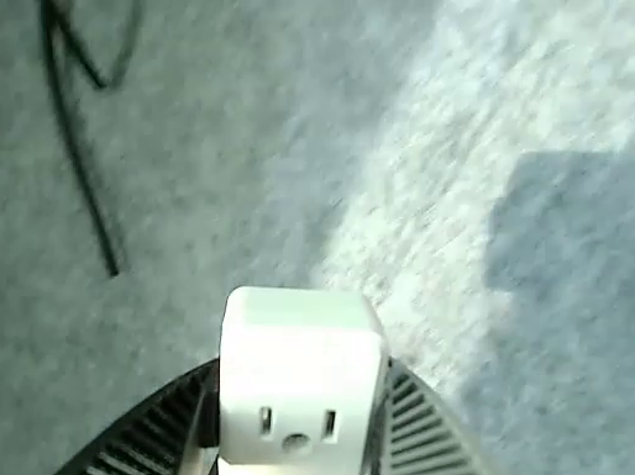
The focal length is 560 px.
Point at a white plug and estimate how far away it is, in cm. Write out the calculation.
Position in the image: (297, 468)
Edge pixels: (220, 414), (369, 422)
Apparent span = sqrt((369 - 220)^2 + (422 - 414)^2) = 149 px
Physical span: about 3.1 cm
Distance from the camera = focal length * physical span / apparent span = 560 * 3.1 / 149 = 11.7 cm
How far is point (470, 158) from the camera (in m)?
0.198
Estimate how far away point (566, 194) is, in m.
0.193
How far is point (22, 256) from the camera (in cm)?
27.2
